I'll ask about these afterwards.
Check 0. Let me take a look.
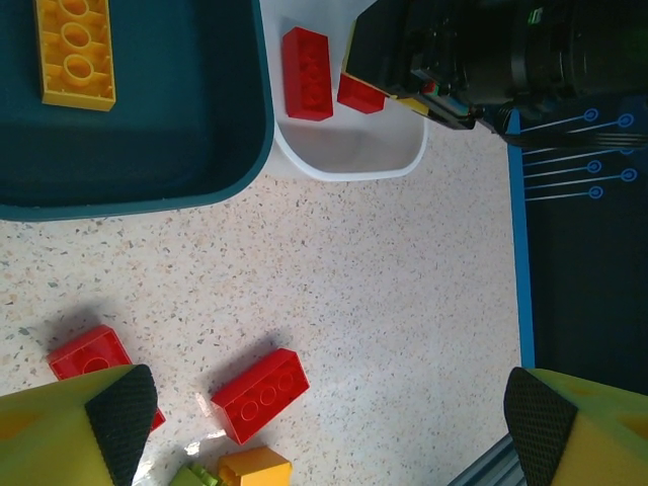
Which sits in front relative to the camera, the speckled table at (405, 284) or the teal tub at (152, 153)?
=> In the comparison between the speckled table at (405, 284) and the teal tub at (152, 153), the closer to the camera is the teal tub.
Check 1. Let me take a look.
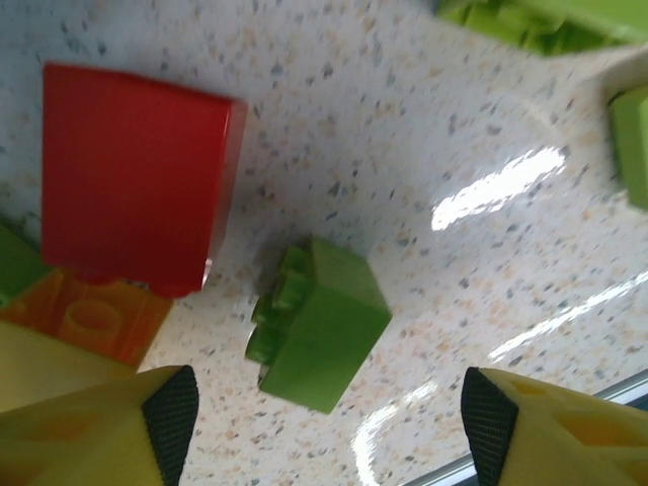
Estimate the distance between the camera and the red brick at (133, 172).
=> In this image, the depth of the red brick at (133, 172) is roughly 0.072m.
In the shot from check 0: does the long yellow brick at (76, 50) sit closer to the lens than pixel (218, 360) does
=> yes
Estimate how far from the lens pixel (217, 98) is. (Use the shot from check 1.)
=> The picture puts pixel (217, 98) at a depth of 0.072m.
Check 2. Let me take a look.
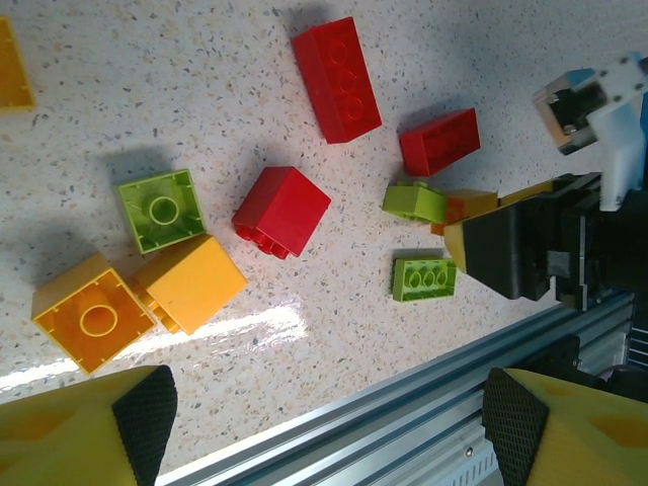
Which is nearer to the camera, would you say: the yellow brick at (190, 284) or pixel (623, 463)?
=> Comparing how far the yellow brick at (190, 284) and pixel (623, 463) are from the camera, the nearer is pixel (623, 463).
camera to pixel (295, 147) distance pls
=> Pixel (295, 147) has a depth from the camera of 0.239m.
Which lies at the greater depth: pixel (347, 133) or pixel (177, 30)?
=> As for pixel (347, 133) and pixel (177, 30), the farther away is pixel (347, 133).
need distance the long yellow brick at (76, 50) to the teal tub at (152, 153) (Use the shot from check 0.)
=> Taking depth into account, the long yellow brick at (76, 50) and the teal tub at (152, 153) are 0.064m apart.
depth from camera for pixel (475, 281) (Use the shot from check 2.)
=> Relative to the camera, pixel (475, 281) sits at a depth of 0.369m.
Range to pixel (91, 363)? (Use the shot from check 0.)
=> The depth of pixel (91, 363) is 0.202m.
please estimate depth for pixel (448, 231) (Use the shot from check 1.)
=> The depth at pixel (448, 231) is 0.115m.
